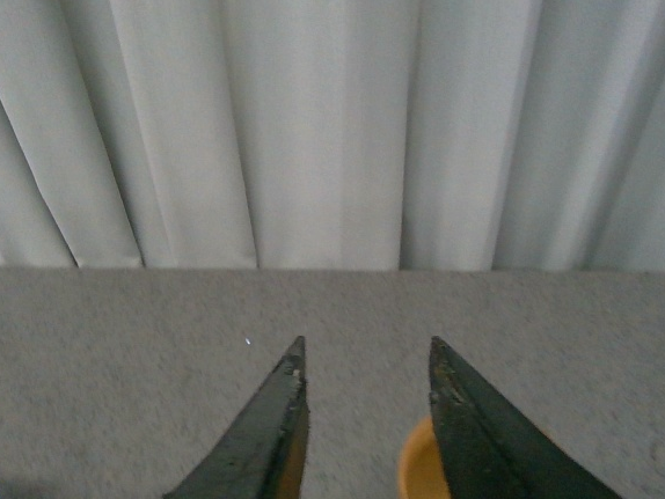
If I'm looking through this camera, how far away is the spot at pixel (x=411, y=131)? Answer in metres. Just the number.

0.502

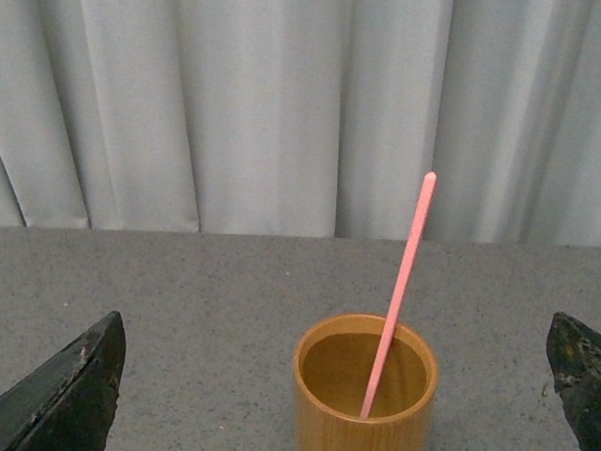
If I'm looking through this camera, how far away is the spot at pixel (x=279, y=296)? Answer in metres. Just the number.

0.541

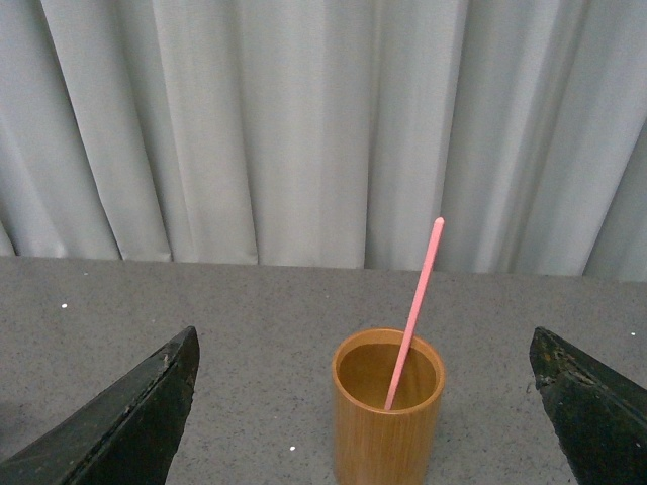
If I'm looking through this camera, how far away is the spot at pixel (x=482, y=204)? Answer in metres. Just the number.

0.606

